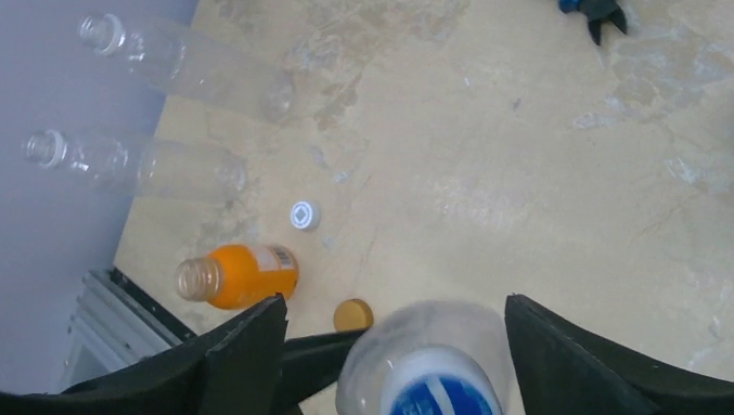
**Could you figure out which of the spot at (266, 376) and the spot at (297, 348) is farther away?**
The spot at (297, 348)

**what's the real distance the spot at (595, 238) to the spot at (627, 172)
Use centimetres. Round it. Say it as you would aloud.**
Six centimetres

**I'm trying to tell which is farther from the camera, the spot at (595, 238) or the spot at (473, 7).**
The spot at (473, 7)

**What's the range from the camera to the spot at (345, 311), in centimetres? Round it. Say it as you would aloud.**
Forty-seven centimetres

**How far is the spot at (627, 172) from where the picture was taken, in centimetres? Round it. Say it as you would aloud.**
Thirty-five centimetres

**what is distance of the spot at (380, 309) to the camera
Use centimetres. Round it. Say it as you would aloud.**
Forty-six centimetres

